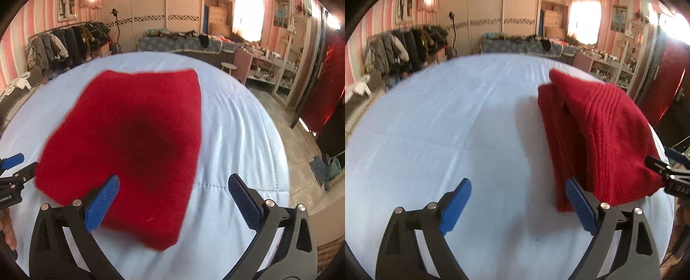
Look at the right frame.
What's the z-distance of the pale blue bed cover seen at [453, 133] from the camera? No need to be exact. Spell it out. Answer: twenty-one centimetres
I'm trying to tell which is farther from the camera, the spot at pixel [435, 88] or the folded red knit garment seen at [599, 138]. Answer: the spot at pixel [435, 88]
the depth at the spot at pixel [525, 28]? No need to be exact. Spell it out. Answer: two hundred eighty-six centimetres
Order the spot at pixel [441, 124] and the spot at pixel [446, 169] by distance to the camera: which is closest? Answer: the spot at pixel [446, 169]
Quick one: depth of the spot at pixel [526, 246]? No need to be exact. Spell it out. Answer: eleven centimetres
